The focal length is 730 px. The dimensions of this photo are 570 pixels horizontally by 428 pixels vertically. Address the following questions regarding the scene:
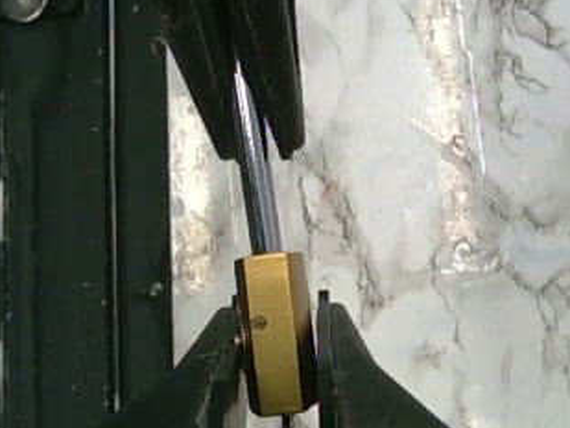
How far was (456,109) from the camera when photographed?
0.41 meters

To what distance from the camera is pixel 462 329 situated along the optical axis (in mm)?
390

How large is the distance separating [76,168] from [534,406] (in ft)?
0.96

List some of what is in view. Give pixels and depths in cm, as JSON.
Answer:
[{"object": "small brass padlock", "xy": [275, 334], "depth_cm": 11.8}]

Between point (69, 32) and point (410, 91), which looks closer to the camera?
point (410, 91)

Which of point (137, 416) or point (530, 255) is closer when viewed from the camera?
point (137, 416)

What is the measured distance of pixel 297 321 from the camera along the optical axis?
119mm

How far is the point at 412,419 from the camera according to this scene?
0.279 feet

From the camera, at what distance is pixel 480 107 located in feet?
1.33

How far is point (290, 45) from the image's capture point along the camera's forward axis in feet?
0.39

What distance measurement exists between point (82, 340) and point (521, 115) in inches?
11.01

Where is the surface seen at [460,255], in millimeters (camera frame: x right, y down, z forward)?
(97, 23, 396)

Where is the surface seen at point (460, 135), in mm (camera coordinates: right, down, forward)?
(99, -44, 405)

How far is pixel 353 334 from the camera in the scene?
123 mm

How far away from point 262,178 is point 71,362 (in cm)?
32.2

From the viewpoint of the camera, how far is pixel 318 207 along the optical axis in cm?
40.9

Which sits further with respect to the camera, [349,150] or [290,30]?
[349,150]
